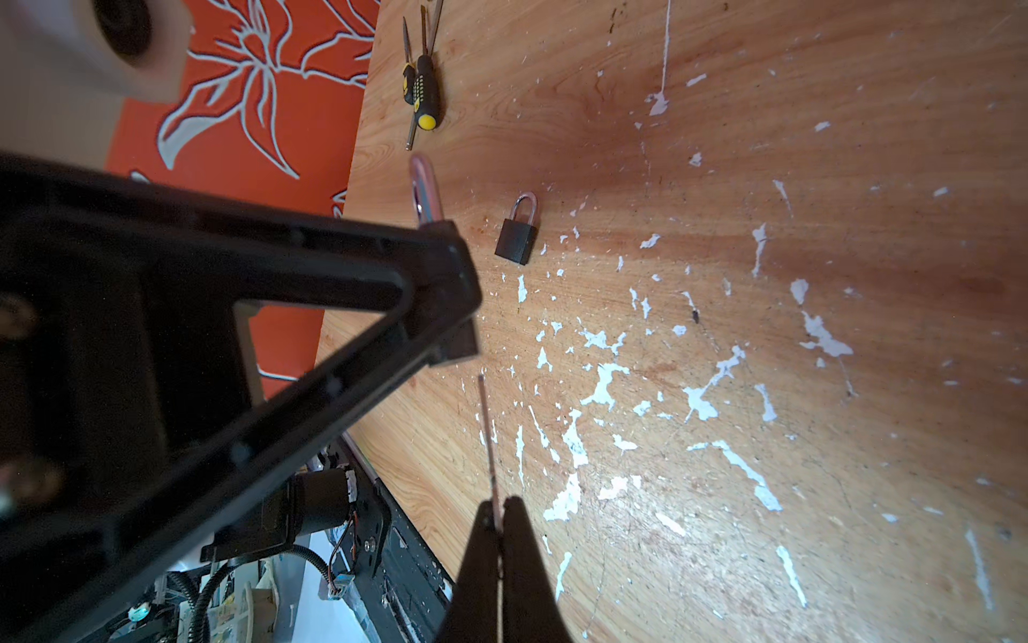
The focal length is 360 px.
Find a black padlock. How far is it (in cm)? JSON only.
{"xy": [519, 233], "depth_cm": 27.4}
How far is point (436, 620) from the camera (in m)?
0.308
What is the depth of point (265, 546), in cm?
35.1
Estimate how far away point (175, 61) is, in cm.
10.1
